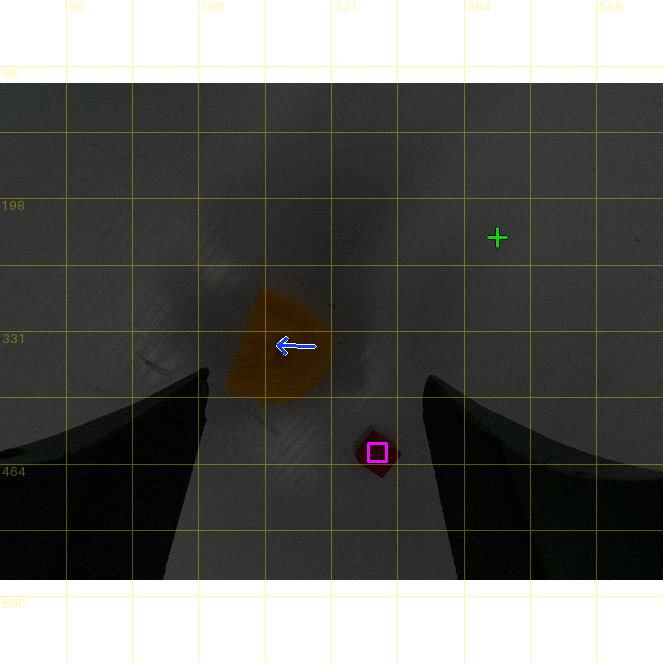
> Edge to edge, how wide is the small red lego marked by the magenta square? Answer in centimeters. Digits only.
1.8
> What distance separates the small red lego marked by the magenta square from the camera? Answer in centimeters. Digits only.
20.1
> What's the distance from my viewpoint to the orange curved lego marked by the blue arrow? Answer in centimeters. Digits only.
18.1
